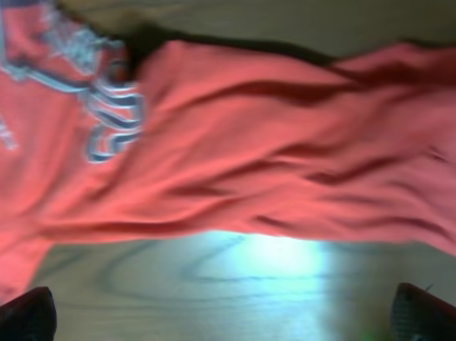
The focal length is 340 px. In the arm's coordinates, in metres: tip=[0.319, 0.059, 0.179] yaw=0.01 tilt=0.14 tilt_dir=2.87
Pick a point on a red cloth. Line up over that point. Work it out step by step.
Red cloth: at (385, 146)
Where the gripper would land: (253, 147)
Error right in the picture ≈ 0.098 m
Error up in the picture ≈ 0.001 m
Picture right, in the arm's axes = (cos(yaw), sin(yaw)) = (cos(0.01), sin(0.01)) = (1.000, 0.010)
Picture up, in the arm's axes = (-sin(yaw), cos(yaw)) = (-0.010, 1.000)
Move = error right * picture right + error up * picture up = 0.098 * (1.000, 0.010) + 0.001 * (-0.010, 1.000) = (0.098, 0.002) m
Target = tip + move = (0.319, 0.059) + (0.098, 0.002) = (0.417, 0.061) m
Length of the move = sqrt(0.098^2 + 0.002^2) = 0.098 m
Already lined up (within 0.02 m)? 0.098 >= 0.02, so no
